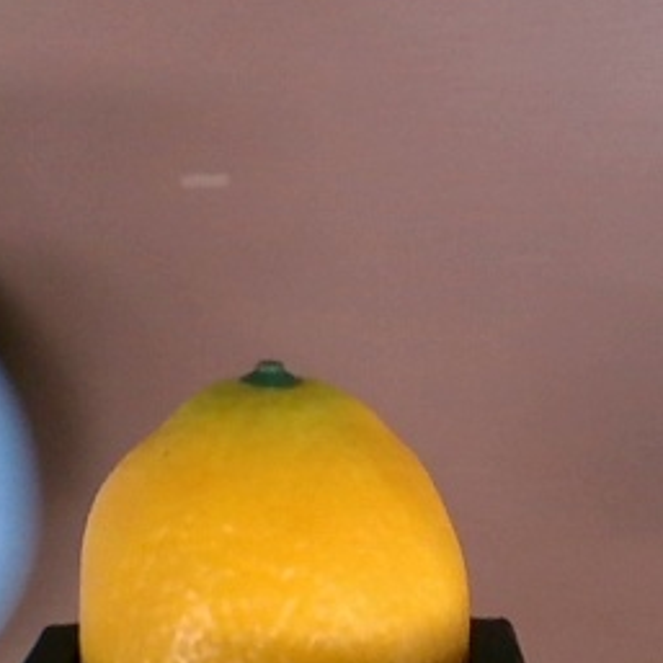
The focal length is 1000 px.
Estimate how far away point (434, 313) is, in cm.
35.4
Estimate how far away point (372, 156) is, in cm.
33.9
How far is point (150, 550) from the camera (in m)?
0.138
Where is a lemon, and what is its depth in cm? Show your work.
Position in the image: (274, 573)
Endpoints: (81, 638), (465, 638)
Size in pixels = 465 - 81 = 384 px
Real size ~ 5.5 cm
Depth = focal length * real size / size in pixels = 1000 * 5.5 / 384 = 14.3 cm
